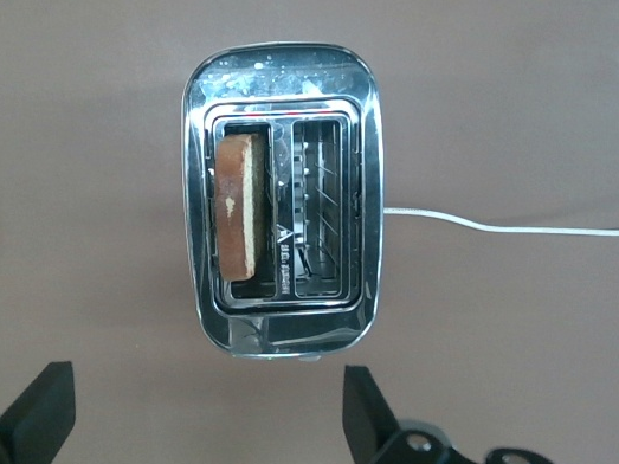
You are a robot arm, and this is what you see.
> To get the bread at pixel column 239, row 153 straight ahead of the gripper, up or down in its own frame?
up
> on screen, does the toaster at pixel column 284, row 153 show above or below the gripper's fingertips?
above
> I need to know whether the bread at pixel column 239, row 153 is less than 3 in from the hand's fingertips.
no
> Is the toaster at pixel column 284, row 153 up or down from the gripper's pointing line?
up
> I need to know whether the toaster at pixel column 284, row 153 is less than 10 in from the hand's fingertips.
yes
